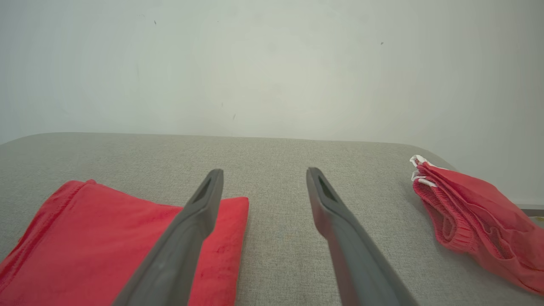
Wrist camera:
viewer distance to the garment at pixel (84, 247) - 0.190 m
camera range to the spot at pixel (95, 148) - 0.404 m
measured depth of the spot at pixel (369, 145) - 0.455 m
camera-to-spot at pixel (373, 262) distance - 0.063 m
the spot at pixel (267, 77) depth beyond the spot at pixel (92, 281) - 0.388 m
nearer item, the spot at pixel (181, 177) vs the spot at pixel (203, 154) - The spot at pixel (181, 177)
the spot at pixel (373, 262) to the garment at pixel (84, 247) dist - 0.247 m
